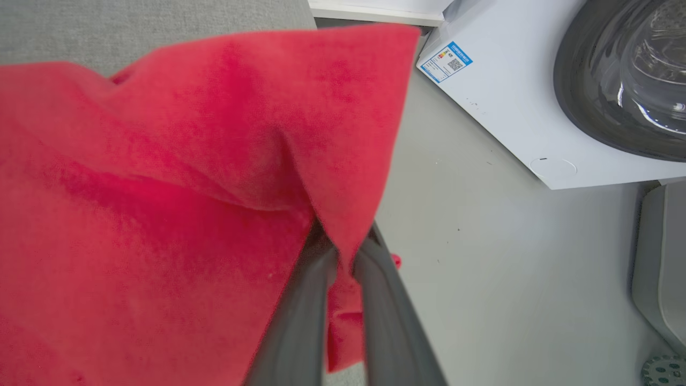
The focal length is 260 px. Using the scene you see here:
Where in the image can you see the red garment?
[161,188]

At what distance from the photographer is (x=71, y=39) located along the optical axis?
0.13 meters

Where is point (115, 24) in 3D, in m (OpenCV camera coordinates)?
(-0.125, -0.092, 0.138)

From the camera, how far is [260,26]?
182 mm

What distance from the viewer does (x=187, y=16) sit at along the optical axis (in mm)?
158

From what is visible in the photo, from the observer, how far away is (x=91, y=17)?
5.25 inches

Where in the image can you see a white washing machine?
(509,107)

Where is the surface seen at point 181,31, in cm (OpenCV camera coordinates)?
(-9.6, -9.6, 15.4)

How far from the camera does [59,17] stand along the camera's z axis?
0.413 feet

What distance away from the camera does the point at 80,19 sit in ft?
0.43

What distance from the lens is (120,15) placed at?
140 mm

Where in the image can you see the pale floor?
(481,267)

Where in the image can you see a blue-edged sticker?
[445,61]

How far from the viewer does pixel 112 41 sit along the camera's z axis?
0.14 metres

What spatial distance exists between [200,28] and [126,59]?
0.156 ft
